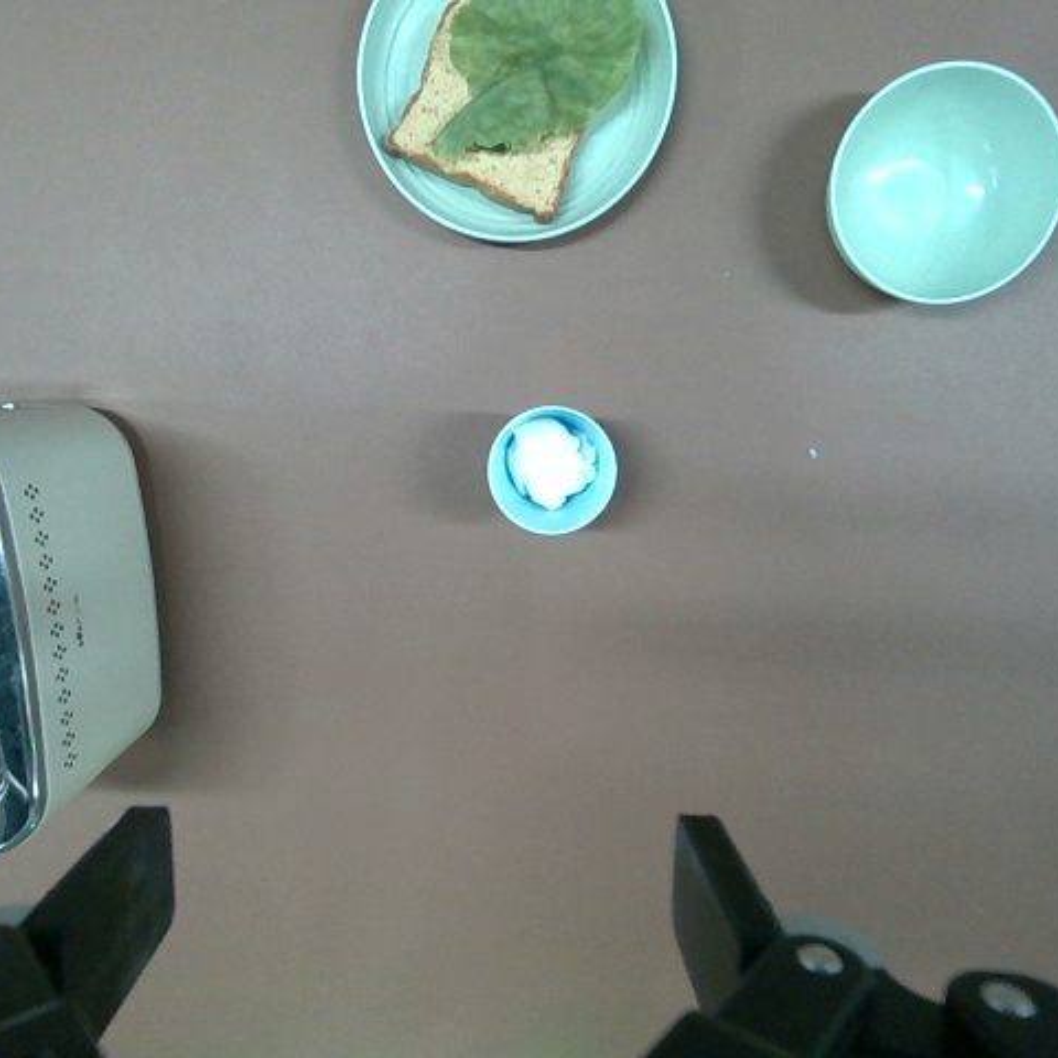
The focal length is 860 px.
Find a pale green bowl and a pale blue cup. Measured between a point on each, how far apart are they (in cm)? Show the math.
Pale green bowl: at (948, 177), depth ≈ 53.3 cm
Pale blue cup: at (587, 505), depth ≈ 54.1 cm
Offset across the image ≈ 30.7 cm
Depth offset = 54.1 − 53.3 = 0.8 cm
Total distance = √(offset across the image² + depth offset²) = √(30.7² + 0.8²) = 30.7 cm
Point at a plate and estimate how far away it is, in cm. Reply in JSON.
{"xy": [620, 144], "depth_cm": 54.3}
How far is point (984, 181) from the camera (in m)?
0.53
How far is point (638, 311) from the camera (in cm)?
57.2
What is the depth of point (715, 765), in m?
0.62
